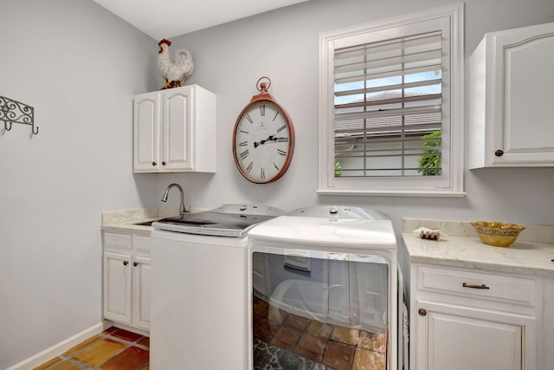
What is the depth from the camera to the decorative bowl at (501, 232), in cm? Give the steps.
Edges: (470, 223), (525, 229)
Physical size across the line of sight ≈ 30.1 cm
Apparent size = √((525 − 470)² + (229 − 223)²) = 55 px
Focal length ≈ 250 px
Depth = focal length × physical size ÷ apparent size = 250 × 30.1 ÷ 55 = 136.8 cm
